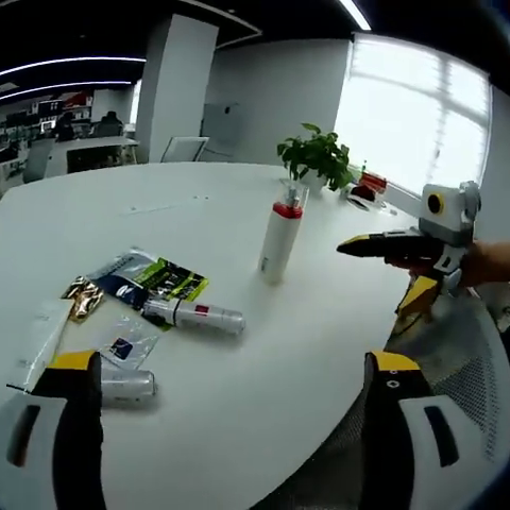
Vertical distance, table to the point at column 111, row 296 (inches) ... 0.0
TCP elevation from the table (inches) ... 4.7
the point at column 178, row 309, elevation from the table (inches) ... 1.1
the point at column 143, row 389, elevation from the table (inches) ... 1.0
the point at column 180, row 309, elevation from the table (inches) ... 1.2
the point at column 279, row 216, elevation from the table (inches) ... 4.6
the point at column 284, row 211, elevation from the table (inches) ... 5.0
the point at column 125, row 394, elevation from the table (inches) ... 0.9
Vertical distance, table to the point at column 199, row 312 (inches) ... 1.2
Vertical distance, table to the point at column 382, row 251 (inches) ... 5.3
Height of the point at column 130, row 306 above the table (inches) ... 0.0
